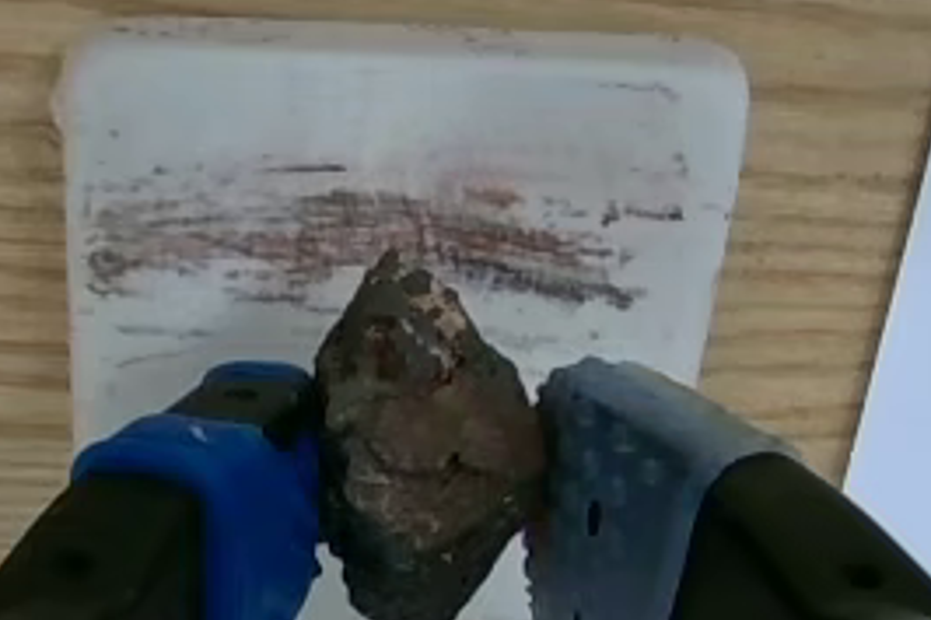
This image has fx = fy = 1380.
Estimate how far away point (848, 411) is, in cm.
15.0
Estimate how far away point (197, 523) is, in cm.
11.5
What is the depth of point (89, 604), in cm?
9.9
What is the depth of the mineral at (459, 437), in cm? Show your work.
Real size ≈ 2.2 cm
Edges: (322, 446), (539, 433)
Size in the image = sqrt((539 - 322)^2 + (446 - 433)^2) = 217 px
Depth = focal length * real size / size in the image = 1380 * 2.2 / 217 = 14.0 cm
